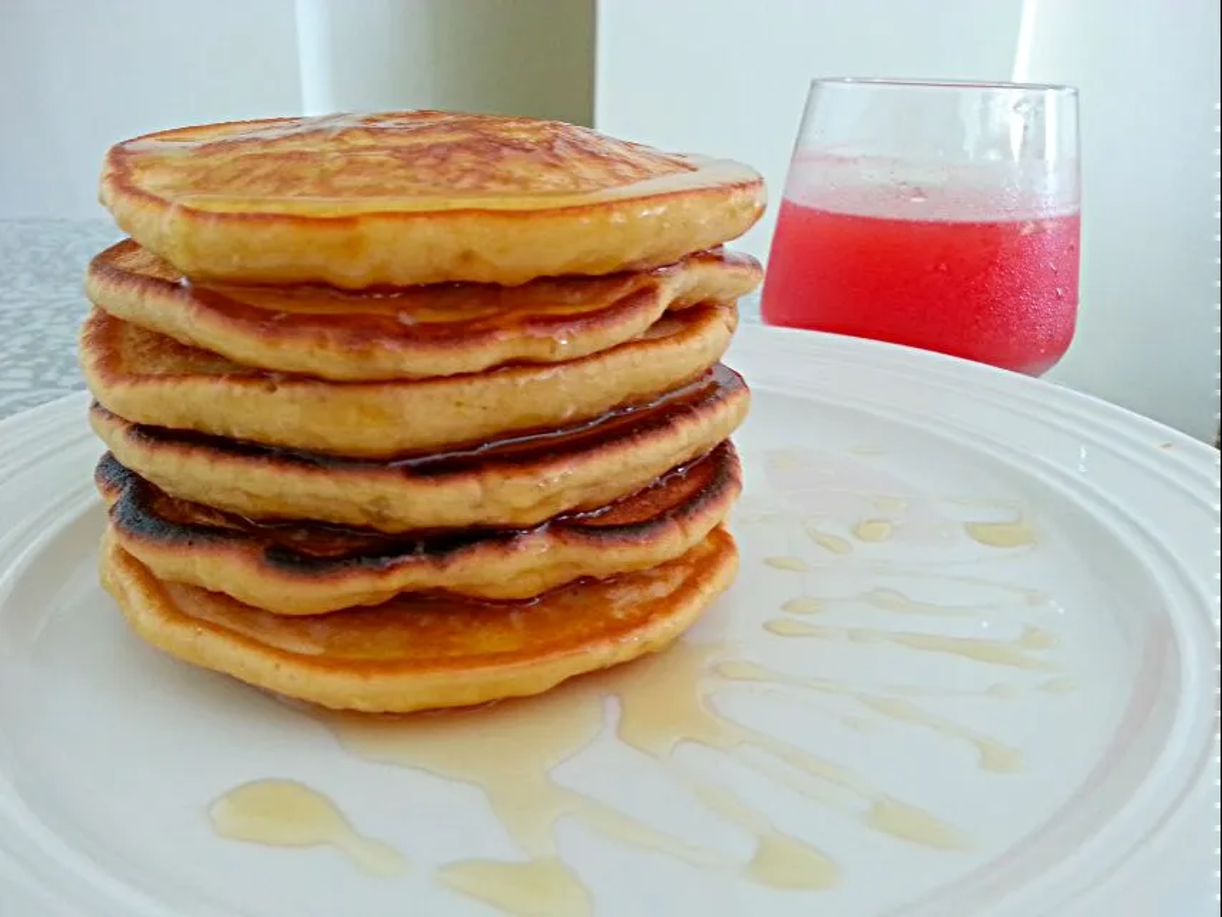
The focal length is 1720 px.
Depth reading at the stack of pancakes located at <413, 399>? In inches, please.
11.4 in

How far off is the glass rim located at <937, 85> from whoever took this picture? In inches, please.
18.0 in

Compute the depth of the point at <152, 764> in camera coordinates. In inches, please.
11.4 in

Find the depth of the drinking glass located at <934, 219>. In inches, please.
17.8 in

